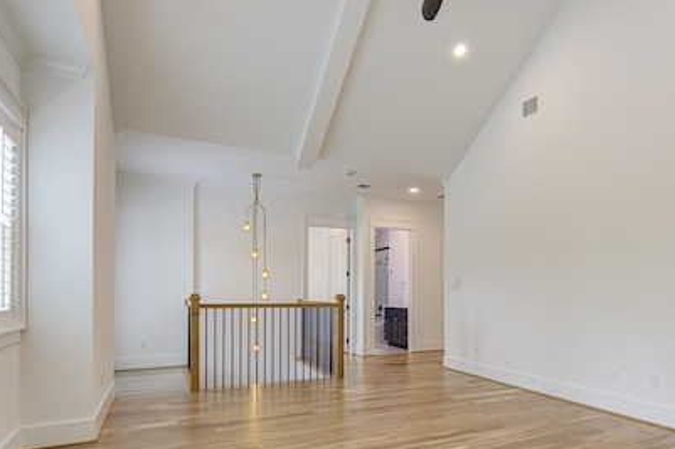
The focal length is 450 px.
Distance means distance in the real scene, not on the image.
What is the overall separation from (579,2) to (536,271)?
2741 mm

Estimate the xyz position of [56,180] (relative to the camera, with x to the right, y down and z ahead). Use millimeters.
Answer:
(-1885, -267, 3440)

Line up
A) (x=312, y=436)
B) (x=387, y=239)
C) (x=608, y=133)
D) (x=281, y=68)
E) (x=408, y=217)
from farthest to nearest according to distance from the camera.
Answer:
(x=387, y=239) > (x=408, y=217) > (x=281, y=68) > (x=608, y=133) > (x=312, y=436)

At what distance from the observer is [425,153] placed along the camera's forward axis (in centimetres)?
587

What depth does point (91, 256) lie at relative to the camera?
345cm

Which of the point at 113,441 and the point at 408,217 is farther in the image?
the point at 408,217

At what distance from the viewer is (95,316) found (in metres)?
3.53

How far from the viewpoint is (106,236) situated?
4452 millimetres

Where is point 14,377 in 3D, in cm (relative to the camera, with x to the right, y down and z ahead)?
(-207, 102, 315)

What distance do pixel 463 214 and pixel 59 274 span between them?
4.49 meters

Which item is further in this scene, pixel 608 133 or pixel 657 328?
pixel 608 133

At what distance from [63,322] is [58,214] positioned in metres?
0.74

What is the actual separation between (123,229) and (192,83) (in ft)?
10.7

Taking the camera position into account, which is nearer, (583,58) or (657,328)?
(657,328)

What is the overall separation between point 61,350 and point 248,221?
180 inches

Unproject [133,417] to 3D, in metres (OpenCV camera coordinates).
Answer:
(-1.72, 1.68, 3.98)

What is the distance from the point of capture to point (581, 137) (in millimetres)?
4290

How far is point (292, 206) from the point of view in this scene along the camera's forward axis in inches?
319

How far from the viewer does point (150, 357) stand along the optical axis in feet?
23.0

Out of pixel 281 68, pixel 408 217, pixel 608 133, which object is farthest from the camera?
pixel 408 217

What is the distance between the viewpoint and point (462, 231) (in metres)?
6.01

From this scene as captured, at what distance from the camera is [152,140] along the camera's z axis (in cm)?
566

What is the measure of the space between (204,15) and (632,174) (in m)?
3.96
